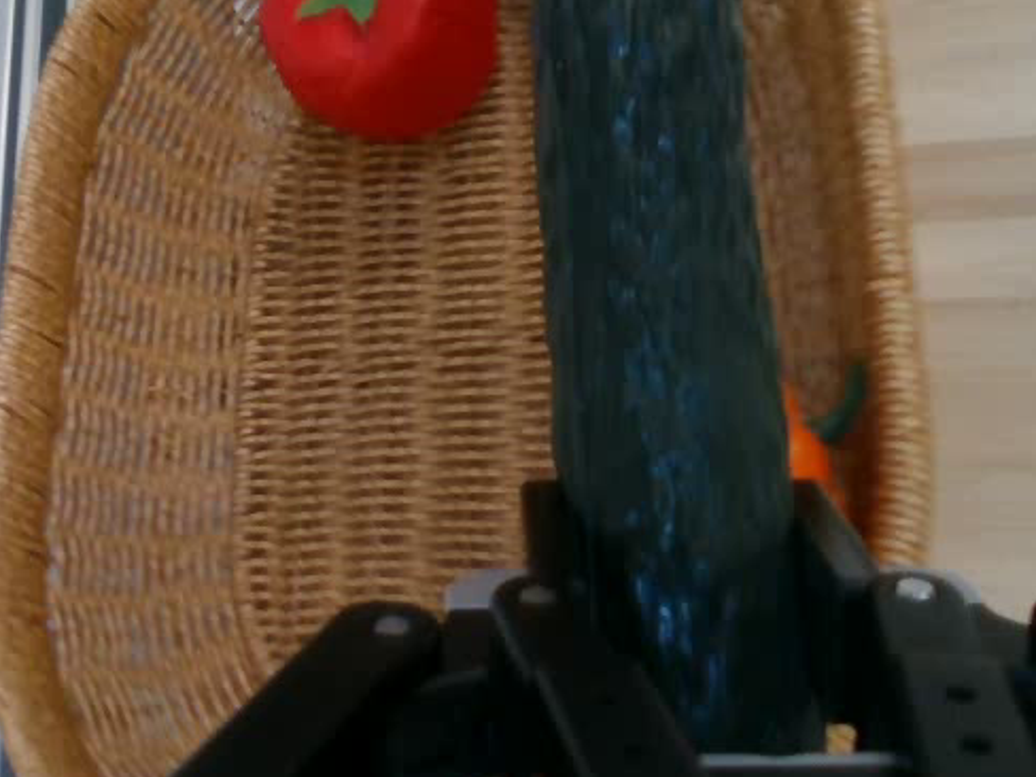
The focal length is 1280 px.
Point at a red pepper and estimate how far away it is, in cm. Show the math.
Location: (385, 7)
Edge pixels: (260, 5), (495, 14)
Apparent size = √((495 - 260)² + (14 - 5)²) = 235 px
Physical size ≈ 7.4 cm
Distance = focal length · physical size / apparent size = 1280 · 7.4 / 235 = 40.3 cm
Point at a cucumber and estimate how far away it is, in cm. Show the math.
Location: (650, 291)
Edge pixels: (549, 298), (765, 279)
Apparent size = √((765 - 549)² + (298 - 279)²) = 217 px
Physical size ≈ 2.7 cm
Distance = focal length · physical size / apparent size = 1280 · 2.7 / 217 = 15.9 cm
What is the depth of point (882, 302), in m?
0.287
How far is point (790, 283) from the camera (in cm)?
35.7
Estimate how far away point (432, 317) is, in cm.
41.5
